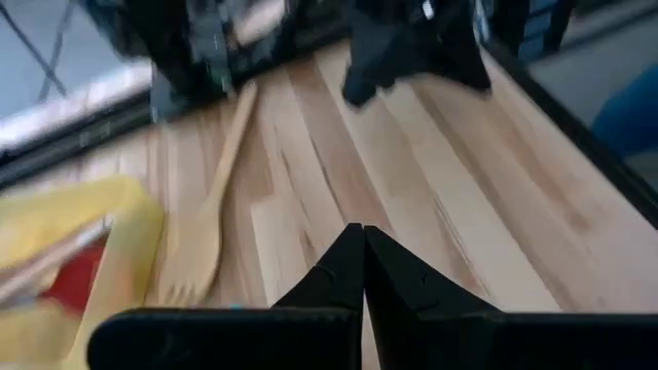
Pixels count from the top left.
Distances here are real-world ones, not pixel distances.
<question>So how far is the point at (x=588, y=230) from the point at (x=60, y=23)? Write numbers in words.</question>
<answer>Four hundred twenty-six centimetres</answer>
<question>Depth estimate for the point at (x=588, y=230), please. Write numbers in words.</question>
<answer>Twenty-six centimetres</answer>
<question>Need depth of the point at (x=248, y=220) from the camera. Write numbers in words.</question>
<answer>Thirty-six centimetres</answer>
<question>If I'm looking through this camera, how far away is the point at (x=506, y=146)? Write numbers in words.</question>
<answer>Thirty-two centimetres</answer>
<question>Given 20 centimetres, is the point at (x=602, y=275) nearer the camera than that?</question>
<answer>No</answer>
<question>is the point at (x=529, y=43) behind the point at (x=60, y=23) depth-wise</question>
<answer>No</answer>
<question>The point at (x=468, y=100) is how far from the camera? Write numbers in words.</question>
<answer>Thirty-six centimetres</answer>
<question>Judging from the image, how far is the point at (x=248, y=220) from the point at (x=529, y=43)? Write numbers in words.</question>
<answer>Fifty-four centimetres</answer>
